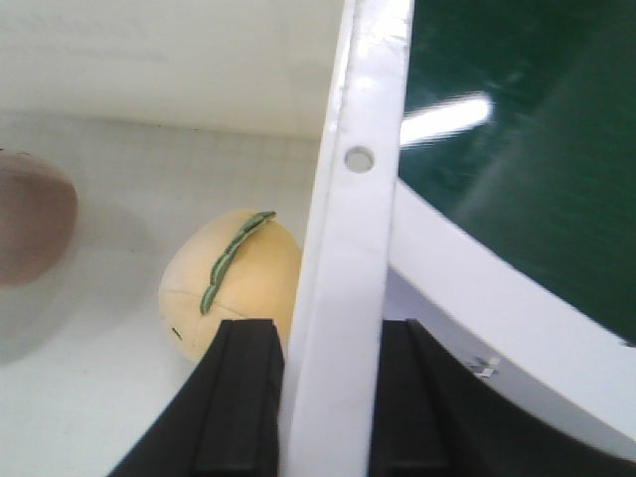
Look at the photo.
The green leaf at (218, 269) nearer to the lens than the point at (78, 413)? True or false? True
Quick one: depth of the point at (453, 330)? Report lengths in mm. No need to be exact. The image puts the point at (453, 330) at a depth of 177 mm.
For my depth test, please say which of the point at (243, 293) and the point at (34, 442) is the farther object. From the camera's viewpoint, the farther of the point at (243, 293) and the point at (34, 442) is the point at (34, 442).
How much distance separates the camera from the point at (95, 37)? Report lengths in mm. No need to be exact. The z-distance from the camera to the point at (95, 37) is 262 mm.
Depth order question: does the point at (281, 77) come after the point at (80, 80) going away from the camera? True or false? False
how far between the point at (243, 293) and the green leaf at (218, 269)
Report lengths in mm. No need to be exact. The actual distance between the point at (243, 293) and the green leaf at (218, 269) is close to 18 mm.
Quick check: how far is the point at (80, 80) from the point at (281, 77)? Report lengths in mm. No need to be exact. As the crow flies, the point at (80, 80) to the point at (281, 77) is 142 mm.
